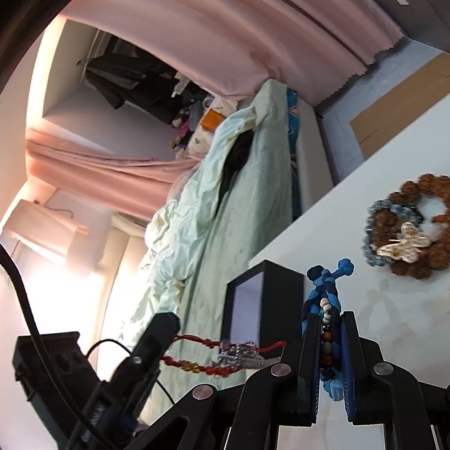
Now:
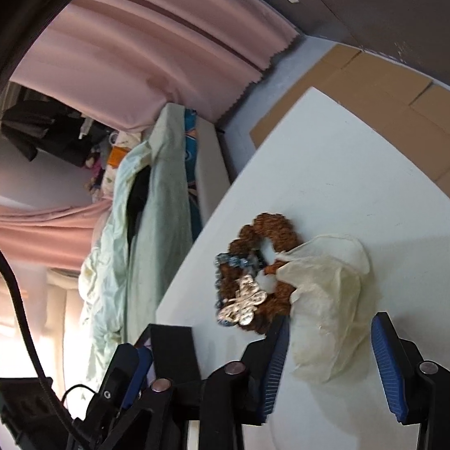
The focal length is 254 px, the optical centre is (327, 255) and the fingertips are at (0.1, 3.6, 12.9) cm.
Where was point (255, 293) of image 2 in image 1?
[418, 238]
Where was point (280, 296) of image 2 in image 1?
[447, 242]
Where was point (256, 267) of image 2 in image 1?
[416, 218]
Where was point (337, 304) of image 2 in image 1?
out of view
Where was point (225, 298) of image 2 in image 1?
[377, 241]
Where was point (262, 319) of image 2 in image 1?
[424, 260]
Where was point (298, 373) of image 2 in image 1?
out of view
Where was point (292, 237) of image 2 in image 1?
out of view
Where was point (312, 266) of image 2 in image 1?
out of view
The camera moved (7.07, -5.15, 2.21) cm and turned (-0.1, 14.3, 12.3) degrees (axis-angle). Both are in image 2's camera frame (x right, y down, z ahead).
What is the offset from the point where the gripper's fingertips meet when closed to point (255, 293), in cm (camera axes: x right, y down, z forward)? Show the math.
Same point in image 1: (418, 238)
Lens distortion: too large to triangulate
Estimated depth: about 17.9 cm
Right of the camera: about -5.3 cm
Down from the camera: about 2.8 cm
From the fingertips = (right, down, depth) - fingertips = (-5.3, 2.8, 17.9) - (0.1, 3.6, 12.9) = (-5.4, -0.8, 5.0) cm
Between the fingers? no
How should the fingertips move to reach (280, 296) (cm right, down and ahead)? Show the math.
Same point in image 1: (447, 242)
Lens distortion: too large to triangulate
Estimated depth: about 16.6 cm
Right of the camera = (x - centre x) * depth / focal length = (280 - 327) * 16.6 / 254 = -3.1 cm
Down from the camera = (y - centre y) * depth / focal length = (296 - 255) * 16.6 / 254 = 2.7 cm
From the fingertips = (right, down, depth) - fingertips = (-3.1, 2.7, 16.6) - (0.1, 3.6, 12.9) = (-3.2, -0.9, 3.7) cm
Between the fingers? no
